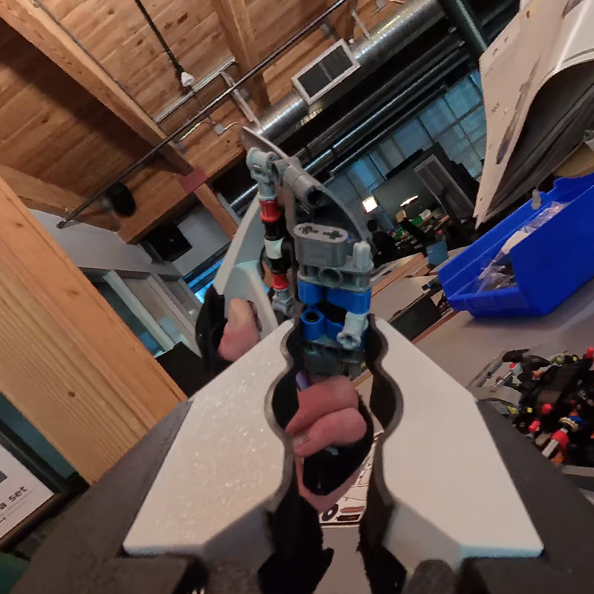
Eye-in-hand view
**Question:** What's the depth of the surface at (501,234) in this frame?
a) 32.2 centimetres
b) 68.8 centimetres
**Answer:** b

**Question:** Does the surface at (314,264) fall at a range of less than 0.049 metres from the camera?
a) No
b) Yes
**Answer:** a

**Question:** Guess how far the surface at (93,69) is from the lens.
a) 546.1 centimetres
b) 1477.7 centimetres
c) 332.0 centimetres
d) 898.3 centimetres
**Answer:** c

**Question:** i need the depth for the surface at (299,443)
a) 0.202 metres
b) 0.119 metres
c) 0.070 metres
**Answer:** a

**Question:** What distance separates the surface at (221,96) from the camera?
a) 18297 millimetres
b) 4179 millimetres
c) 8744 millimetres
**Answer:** b

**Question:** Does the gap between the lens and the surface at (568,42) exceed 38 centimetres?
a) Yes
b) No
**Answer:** b

